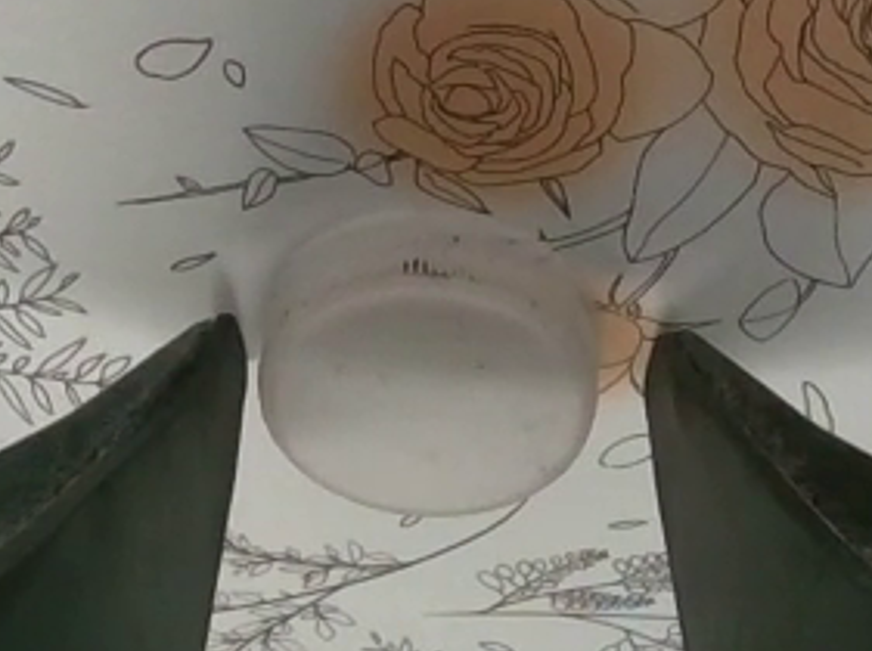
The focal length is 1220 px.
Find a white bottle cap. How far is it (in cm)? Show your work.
Location: (417, 385)
Edges: (259, 362), (600, 362)
Apparent size = 600 - 259 = 341 px
Actual size ~ 4.0 cm
Depth = focal length * actual size / apparent size = 1220 * 4.0 / 341 = 14.3 cm
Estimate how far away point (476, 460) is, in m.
0.145
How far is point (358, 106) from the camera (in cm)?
12.9
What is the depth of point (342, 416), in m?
0.142
